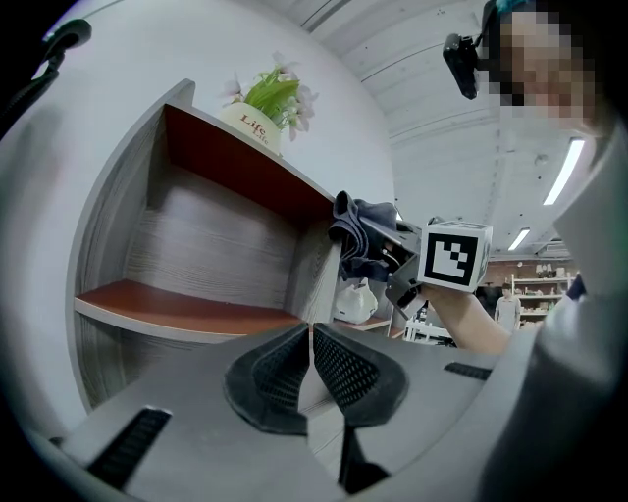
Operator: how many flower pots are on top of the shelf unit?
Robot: There is one flower pot on top of the unit.
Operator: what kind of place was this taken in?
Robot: It's an indoor room with a white ceiling, and there are storage racks in the background.
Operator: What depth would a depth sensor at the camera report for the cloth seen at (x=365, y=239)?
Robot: 229 mm
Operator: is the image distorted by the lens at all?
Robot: Yes, it has strong fisheye distortion with dark, curved corners.
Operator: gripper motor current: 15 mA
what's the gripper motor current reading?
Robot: The gripper motor current reads 15 mA.
